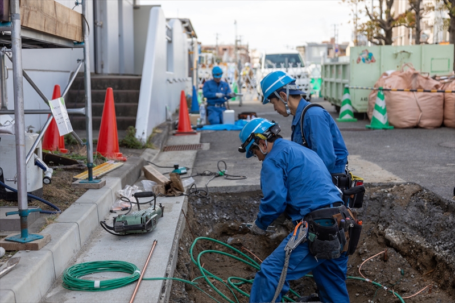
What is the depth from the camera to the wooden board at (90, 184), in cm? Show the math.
Opposite edges: (71, 184), (105, 184)
Real size across the view: about 36.3 cm
Apparent size = 105 - 71 = 34 px
Focal length: about 480 px
Distance from the camera = focal length * real size / apparent size = 480 * 36.3 / 34 = 512.5 cm
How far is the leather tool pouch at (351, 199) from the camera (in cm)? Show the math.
Opposite edges: (342, 191), (365, 191)
Real size across the view: about 21.3 cm
Apparent size = 365 - 342 = 23 px
Distance from the camera = focal length * real size / apparent size = 480 * 21.3 / 23 = 444.5 cm
